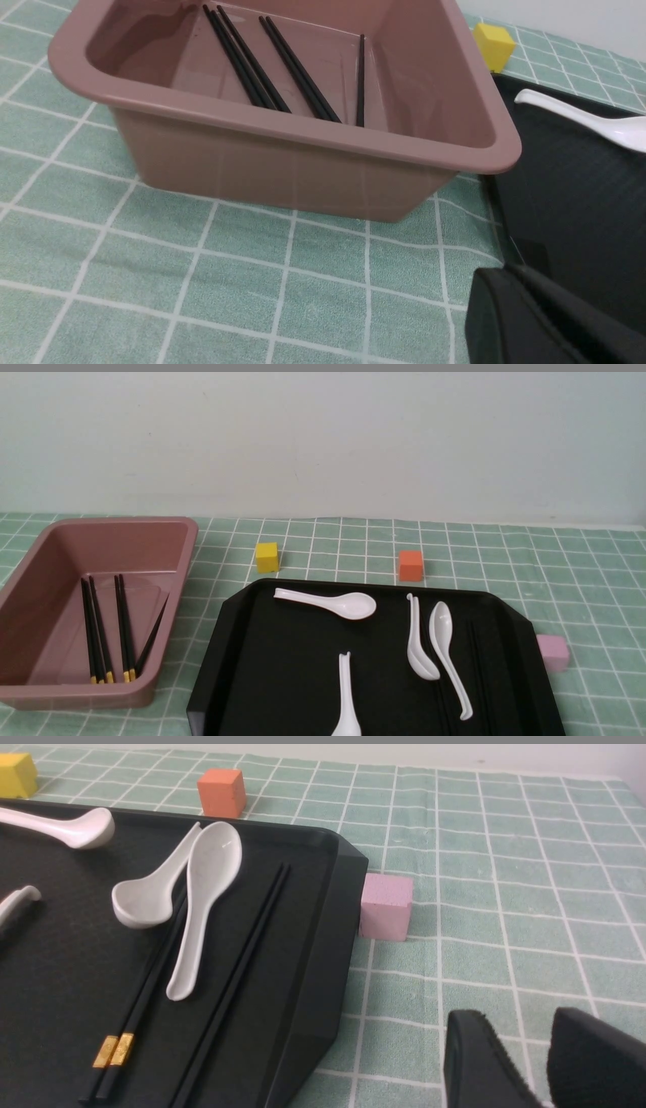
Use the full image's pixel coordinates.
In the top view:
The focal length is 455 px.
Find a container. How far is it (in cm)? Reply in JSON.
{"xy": [302, 132], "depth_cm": 20.0}
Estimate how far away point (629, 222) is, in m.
0.359
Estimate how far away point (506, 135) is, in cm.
24.3
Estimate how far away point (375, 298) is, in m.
0.254
